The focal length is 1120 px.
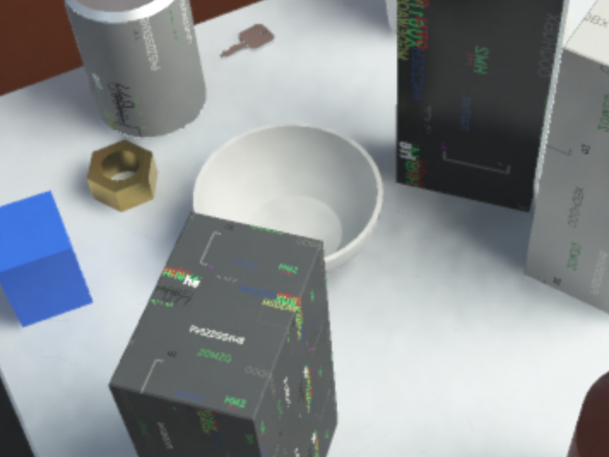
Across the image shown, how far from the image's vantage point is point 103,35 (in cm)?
69.2

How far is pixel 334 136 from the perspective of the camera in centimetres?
70.1

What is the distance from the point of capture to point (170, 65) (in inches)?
28.38

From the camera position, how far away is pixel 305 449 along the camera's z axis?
0.553 metres

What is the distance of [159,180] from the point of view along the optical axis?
29.33 inches

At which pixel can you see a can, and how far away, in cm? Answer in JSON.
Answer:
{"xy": [135, 36], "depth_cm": 69.2}

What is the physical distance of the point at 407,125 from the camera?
684 millimetres

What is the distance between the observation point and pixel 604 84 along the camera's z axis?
531 mm
